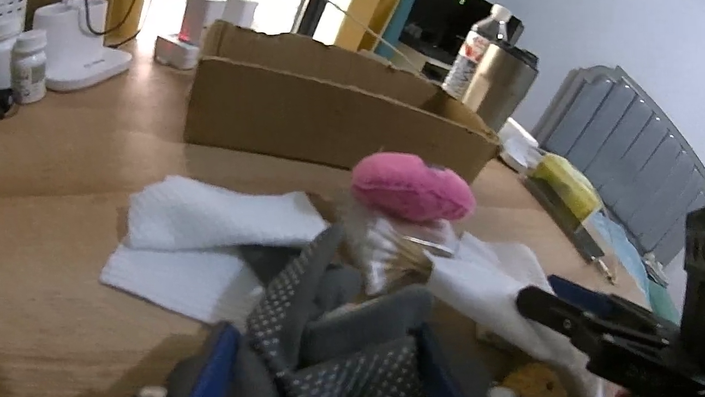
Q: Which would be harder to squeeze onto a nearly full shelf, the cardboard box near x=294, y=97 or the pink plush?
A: The cardboard box.
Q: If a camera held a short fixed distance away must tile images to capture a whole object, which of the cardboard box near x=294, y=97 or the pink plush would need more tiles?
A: The cardboard box.
